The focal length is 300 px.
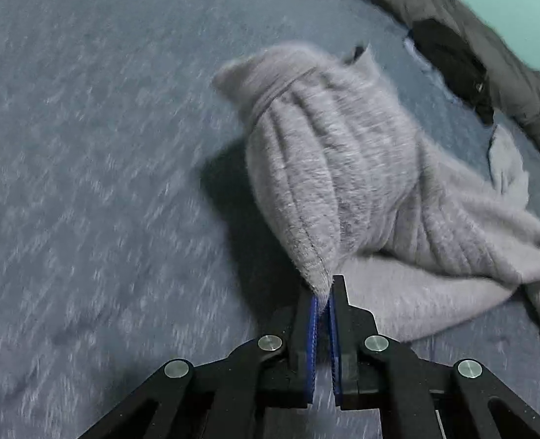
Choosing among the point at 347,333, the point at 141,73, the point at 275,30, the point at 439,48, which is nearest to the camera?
the point at 347,333

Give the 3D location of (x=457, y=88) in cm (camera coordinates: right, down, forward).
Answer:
(45.2, -32.4, 59.1)

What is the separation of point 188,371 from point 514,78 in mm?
1177

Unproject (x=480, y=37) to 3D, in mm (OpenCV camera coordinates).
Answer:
(692, -625, 706)

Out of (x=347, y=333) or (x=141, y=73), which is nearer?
(x=347, y=333)

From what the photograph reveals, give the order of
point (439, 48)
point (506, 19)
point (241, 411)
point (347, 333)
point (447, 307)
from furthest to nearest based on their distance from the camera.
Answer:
point (506, 19) > point (439, 48) > point (447, 307) > point (347, 333) > point (241, 411)

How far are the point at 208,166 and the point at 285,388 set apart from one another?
0.20 metres

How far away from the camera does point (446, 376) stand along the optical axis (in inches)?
2.38

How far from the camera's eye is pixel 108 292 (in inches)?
6.34

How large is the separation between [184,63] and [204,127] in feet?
0.30

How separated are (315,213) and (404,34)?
2.754ft

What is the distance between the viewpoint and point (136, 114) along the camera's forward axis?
22.8cm

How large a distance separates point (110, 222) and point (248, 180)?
114 mm

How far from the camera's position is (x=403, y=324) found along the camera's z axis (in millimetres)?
173

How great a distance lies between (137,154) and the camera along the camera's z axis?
21.3cm

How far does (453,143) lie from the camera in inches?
18.01

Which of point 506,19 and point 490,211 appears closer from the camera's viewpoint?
point 490,211

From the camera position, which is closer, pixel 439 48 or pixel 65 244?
pixel 65 244

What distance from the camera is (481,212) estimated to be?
0.838 ft

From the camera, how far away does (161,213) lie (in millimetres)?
201

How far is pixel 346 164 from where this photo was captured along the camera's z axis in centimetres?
11.9

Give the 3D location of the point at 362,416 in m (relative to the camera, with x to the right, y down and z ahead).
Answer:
(0.058, 0.140, 0.173)

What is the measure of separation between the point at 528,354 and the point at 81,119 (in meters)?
0.59
